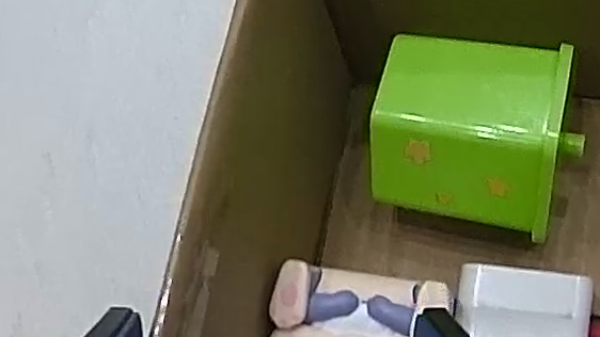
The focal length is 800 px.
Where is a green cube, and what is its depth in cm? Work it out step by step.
Pixel: (470, 140)
Opposite edges: (471, 220), (482, 43)
Size in the image = sqrt((482 - 471)^2 + (220 - 43)^2) = 177 px
True size: about 4.5 cm
Depth = focal length * true size / size in the image = 800 * 4.5 / 177 = 20.3 cm
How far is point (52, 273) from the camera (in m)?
0.258
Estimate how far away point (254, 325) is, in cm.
18.5
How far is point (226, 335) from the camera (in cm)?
17.1
